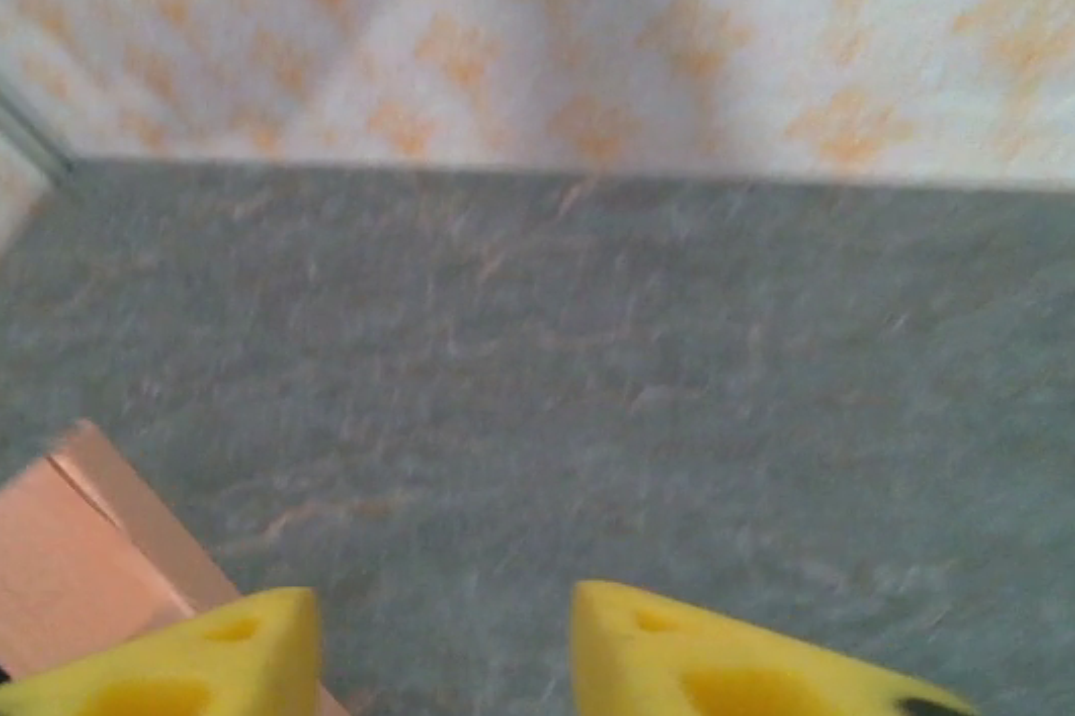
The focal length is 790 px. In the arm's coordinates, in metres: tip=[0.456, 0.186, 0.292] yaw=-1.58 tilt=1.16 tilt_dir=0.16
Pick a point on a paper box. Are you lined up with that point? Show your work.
Paper box: at (73, 561)
Going straight down, the gripper lands: below the image
Offset right in the image ~ -0.110 m
Offset up in the image ~ 0.041 m
Image right, in the arm's axes = (cos(yaw), sin(yaw)) = (cos(-1.58), sin(-1.58)) = (-0.009, -1.000)
Image up, in the arm's axes = (-sin(yaw), cos(yaw)) = (1.000, -0.009)
Move = offset right * image right + offset up * image up = -0.110 * (-0.009, -1.000) + 0.041 * (1.000, -0.009) = (0.042, 0.110) m
Goal = tip + move = (0.456, 0.186) + (0.042, 0.110) = (0.498, 0.296) m
Length of the move = sqrt(0.042**2 + 0.110**2) = 0.118 m
Lined up (within 0.02 m)? 0.118 >= 0.02, so no
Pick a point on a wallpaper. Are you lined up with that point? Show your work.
Wallpaper: at (851, 13)
Going straight down, the gripper lands: below the image
Offset right in the image ~ 0.139 m
Offset up in the image ~ 0.304 m
Image right, in the arm's axes = (cos(yaw), sin(yaw)) = (cos(-1.58), sin(-1.58)) = (-0.009, -1.000)
Image up, in the arm's axes = (-sin(yaw), cos(yaw)) = (1.000, -0.009)
Move = offset right * image right + offset up * image up = 0.139 * (-0.009, -1.000) + 0.304 * (1.000, -0.009) = (0.303, -0.142) m
Goal = tip + move = (0.456, 0.186) + (0.303, -0.142) = (0.759, 0.044) m
Length of the move = sqrt(0.303**2 + (-0.142)**2) = 0.335 m
Lined up (within 0.02 m)? 0.335 >= 0.02, so no
